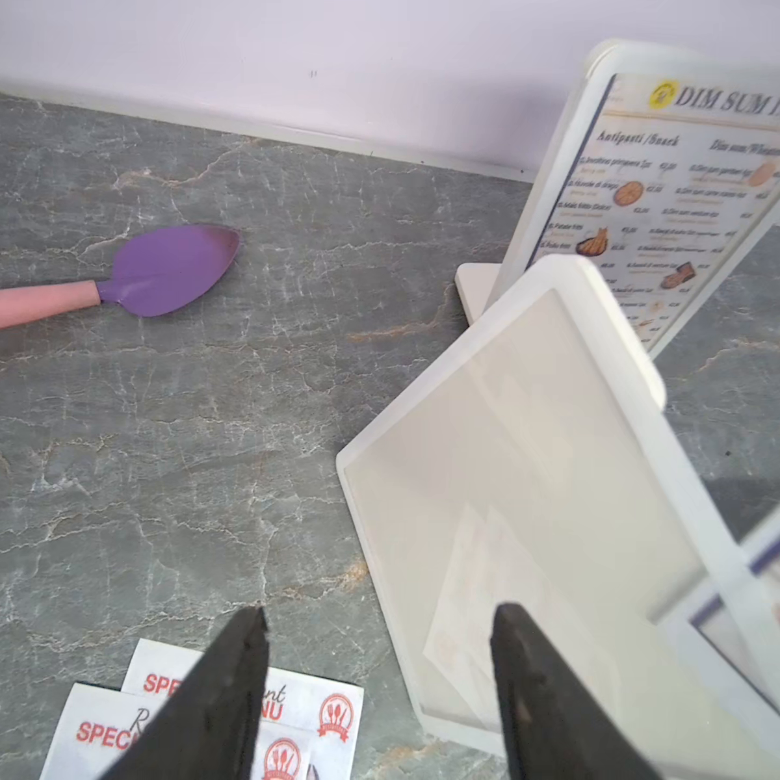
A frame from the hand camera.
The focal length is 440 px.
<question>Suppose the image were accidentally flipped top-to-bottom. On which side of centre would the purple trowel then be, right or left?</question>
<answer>left</answer>
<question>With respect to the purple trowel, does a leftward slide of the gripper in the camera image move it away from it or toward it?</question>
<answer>toward it</answer>
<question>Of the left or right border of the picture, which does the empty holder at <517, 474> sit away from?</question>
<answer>left</answer>
